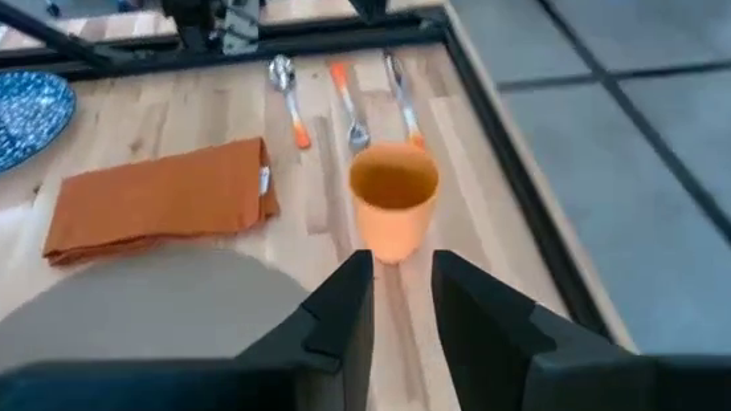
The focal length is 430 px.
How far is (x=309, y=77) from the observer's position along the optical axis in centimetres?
61.5

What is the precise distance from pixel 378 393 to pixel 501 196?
247mm

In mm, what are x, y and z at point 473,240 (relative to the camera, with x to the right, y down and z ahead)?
(111, 36, 443)

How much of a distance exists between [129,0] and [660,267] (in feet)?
9.578

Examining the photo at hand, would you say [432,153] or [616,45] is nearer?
[432,153]

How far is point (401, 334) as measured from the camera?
384mm

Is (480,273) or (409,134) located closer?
(480,273)

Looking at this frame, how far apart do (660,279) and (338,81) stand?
1.321 m

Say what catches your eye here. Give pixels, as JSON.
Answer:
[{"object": "cup", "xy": [395, 202]}]

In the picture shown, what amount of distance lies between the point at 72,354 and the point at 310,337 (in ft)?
1.361

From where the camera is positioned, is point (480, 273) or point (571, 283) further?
point (571, 283)

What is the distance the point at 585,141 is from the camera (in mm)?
1783

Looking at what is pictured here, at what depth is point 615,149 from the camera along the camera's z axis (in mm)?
1753

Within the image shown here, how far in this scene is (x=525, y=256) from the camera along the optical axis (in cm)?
43.0

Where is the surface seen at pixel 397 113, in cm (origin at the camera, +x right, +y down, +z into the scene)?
(4.2, -12.1, 56.5)

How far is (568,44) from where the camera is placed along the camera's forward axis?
2.226 metres

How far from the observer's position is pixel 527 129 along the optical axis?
182.7 centimetres

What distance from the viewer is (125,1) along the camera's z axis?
95.57 inches
